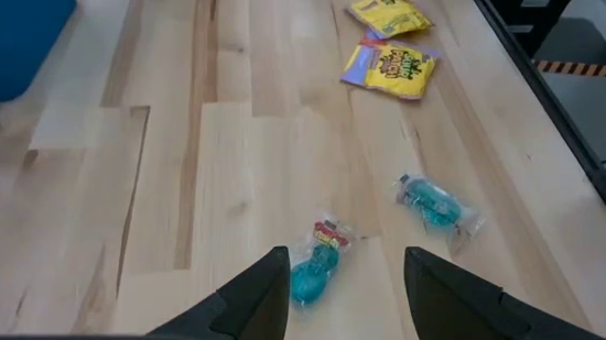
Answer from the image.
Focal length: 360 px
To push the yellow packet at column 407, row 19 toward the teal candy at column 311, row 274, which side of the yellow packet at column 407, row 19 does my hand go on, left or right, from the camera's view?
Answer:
right
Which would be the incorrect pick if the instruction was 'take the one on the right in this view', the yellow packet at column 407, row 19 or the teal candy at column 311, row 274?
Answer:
the teal candy
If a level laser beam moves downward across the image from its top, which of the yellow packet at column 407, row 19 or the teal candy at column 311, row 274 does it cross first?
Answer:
the yellow packet
